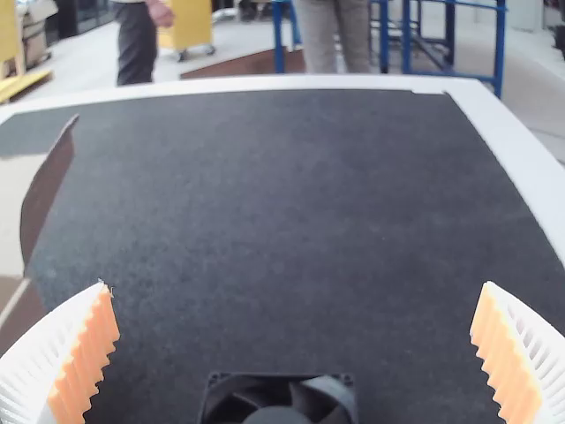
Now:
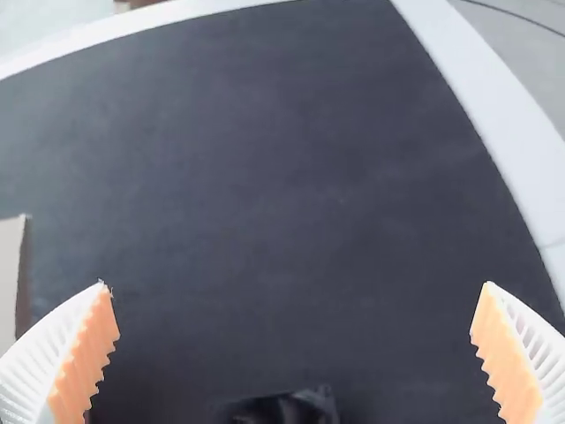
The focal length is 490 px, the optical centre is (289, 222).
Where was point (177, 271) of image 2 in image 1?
[205, 267]
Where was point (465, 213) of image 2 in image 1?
[509, 260]
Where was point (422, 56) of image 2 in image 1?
[479, 143]
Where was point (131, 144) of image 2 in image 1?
[186, 168]
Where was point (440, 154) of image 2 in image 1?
[488, 213]
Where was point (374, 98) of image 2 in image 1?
[430, 167]
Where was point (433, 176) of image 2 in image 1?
[480, 228]
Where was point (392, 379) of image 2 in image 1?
[421, 391]
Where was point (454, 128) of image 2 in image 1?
[503, 197]
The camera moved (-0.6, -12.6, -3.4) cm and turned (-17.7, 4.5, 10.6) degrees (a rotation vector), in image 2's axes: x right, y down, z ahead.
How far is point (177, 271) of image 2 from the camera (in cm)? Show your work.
In image 1: (205, 267)
Lens distortion: small
With the camera's turn undone = (205, 267) rotated by (17.7, -4.5, -10.6) degrees = (159, 133)
Disparity in y = 133 − 271 = -138 px
Pixels from centre = 133 − 222 = -89 px
Depth = (focal length × move down − pixels from centre × move ahead) / disparity = (490 × (-12.6) − (-89) × (-3.4)) / (-138) = (-6174 − 302.6) / (-138) = -6476.6 / (-138) = 46.9 cm
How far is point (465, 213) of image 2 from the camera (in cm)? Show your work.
In image 1: (509, 260)
Lens distortion: too large to triangulate
Estimated depth ≈ 47.1 cm
